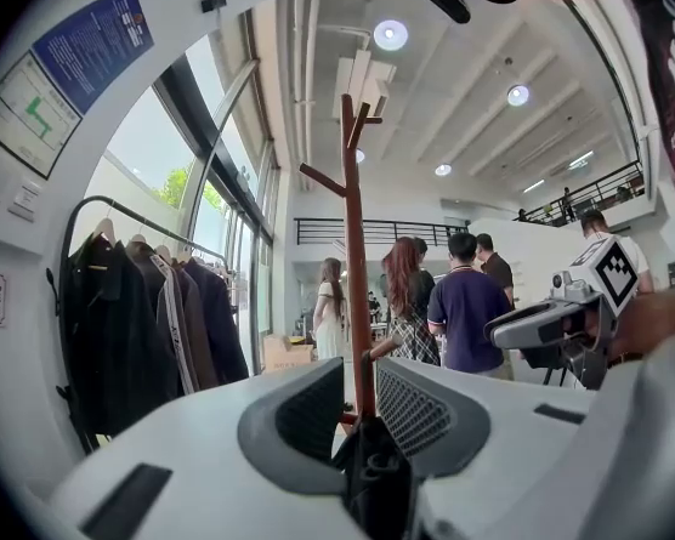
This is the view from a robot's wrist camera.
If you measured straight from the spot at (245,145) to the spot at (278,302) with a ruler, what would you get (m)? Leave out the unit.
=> 2.89
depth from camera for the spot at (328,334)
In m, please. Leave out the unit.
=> 1.70
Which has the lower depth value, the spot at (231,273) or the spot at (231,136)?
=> spot at (231,273)
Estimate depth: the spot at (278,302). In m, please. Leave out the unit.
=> 3.67
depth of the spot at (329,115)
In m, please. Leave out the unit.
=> 3.44
